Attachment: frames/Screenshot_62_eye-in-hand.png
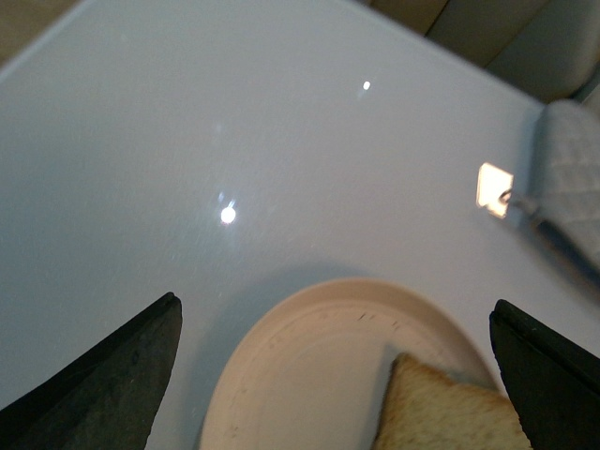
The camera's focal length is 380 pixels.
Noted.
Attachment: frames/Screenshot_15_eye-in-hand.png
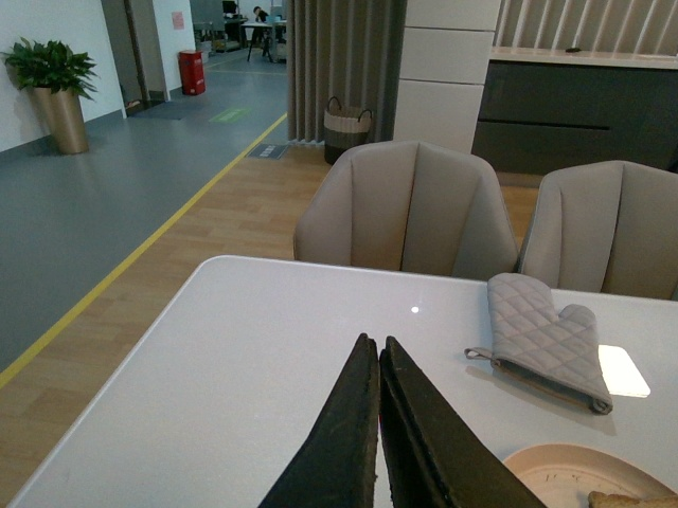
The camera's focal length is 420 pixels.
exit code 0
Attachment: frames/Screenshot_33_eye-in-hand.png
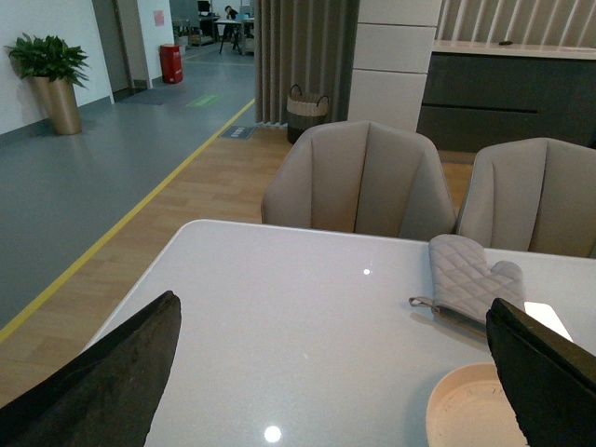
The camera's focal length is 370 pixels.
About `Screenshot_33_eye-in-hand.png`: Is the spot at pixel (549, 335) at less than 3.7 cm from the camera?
no
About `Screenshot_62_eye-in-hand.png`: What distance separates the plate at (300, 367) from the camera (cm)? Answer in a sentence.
By my estimate, the plate at (300, 367) is 26.2 cm from the camera.
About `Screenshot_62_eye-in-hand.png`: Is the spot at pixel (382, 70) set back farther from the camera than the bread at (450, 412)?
yes
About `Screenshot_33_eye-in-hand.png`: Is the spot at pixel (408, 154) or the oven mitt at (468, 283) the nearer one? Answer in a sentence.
Comparing how far the spot at pixel (408, 154) and the oven mitt at (468, 283) are from the camera, the nearer is the oven mitt at (468, 283).
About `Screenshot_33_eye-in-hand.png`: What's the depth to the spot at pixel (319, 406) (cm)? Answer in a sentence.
In camera coordinates, the spot at pixel (319, 406) has a depth of 44.5 cm.
